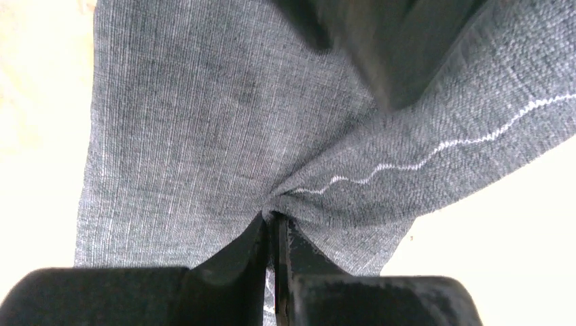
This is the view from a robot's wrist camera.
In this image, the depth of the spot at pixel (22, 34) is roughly 14 centimetres.
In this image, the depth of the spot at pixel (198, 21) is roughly 12 centimetres.
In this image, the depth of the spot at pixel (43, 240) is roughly 19 centimetres.
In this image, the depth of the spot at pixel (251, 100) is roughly 13 centimetres.
